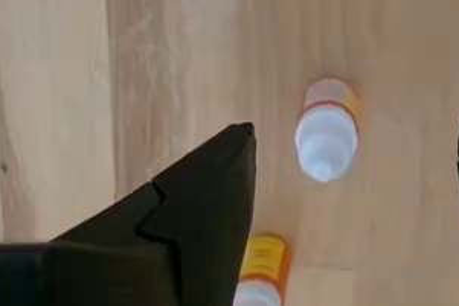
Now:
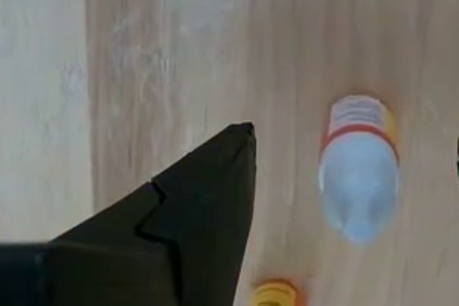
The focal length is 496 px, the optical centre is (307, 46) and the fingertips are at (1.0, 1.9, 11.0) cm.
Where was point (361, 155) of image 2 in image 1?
[328, 123]
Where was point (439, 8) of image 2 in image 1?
[389, 7]
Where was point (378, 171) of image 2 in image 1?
[340, 132]
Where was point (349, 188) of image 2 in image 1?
[319, 145]
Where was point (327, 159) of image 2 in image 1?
[301, 127]
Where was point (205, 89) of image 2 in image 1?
[205, 77]
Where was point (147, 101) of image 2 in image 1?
[158, 90]
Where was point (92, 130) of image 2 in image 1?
[113, 116]
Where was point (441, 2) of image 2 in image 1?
[390, 3]
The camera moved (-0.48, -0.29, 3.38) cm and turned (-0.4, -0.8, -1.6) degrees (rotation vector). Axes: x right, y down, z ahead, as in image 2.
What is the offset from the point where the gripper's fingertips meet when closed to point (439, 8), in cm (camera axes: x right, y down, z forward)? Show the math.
In image 1: (389, 7)
Lens distortion: small
Without the rotation = (389, 7) rotated by (0.4, 0.8, 1.6) degrees = (397, 6)
Disparity in x = 397 - 439 = -42 px
Pixels from centre = 397 - 307 = 90 px
Depth = (focal length × move right - pixels from centre × move ahead) / disparity = (496 × (-0.48) - 90 × 3.38) / (-42) = (-238.08 - 304.2) / (-42) = -542.28 / (-42) = 12.9 cm
Right of the camera = (x - centre x) × depth / focal length = (439 - 307) × 12.9 / 496 = 3.4 cm
Down from the camera = (y - centre y) × depth / focal length = (8 - 46) × 12.9 / 496 = -1.0 cm
From the fingertips = (right, down, depth) - fingertips = (3.4, -1.0, 12.9) - (1.0, 1.9, 11.0) = (2.4, -2.9, 1.9) cm
Between the fingers? no
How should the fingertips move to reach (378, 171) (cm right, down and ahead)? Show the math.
In image 1: (340, 132)
Lens distortion: small
Without the rotation = (340, 132) rotated by (0.4, 0.8, 1.6) degrees = (345, 130)
Disparity in y = 130 - 171 = -41 px
Pixels from centre = 130 - 46 = 84 px
Depth = (focal length × move down - pixels from centre × move ahead) / disparity = (496 × (-0.29) - 84 × 3.38) / (-41) = (-143.84 - 283.92) / (-41) = -427.76 / (-41) = 10.4 cm
Right of the camera = (x - centre x) × depth / focal length = (378 - 307) × 10.4 / 496 = 1.5 cm
Down from the camera = (y - centre y) × depth / focal length = (171 - 46) × 10.4 / 496 = 2.6 cm
From the fingertips = (right, down, depth) - fingertips = (1.5, 2.6, 10.4) - (1.0, 1.9, 11.0) = (0.5, 0.7, -0.6) cm
Between the fingers? yes
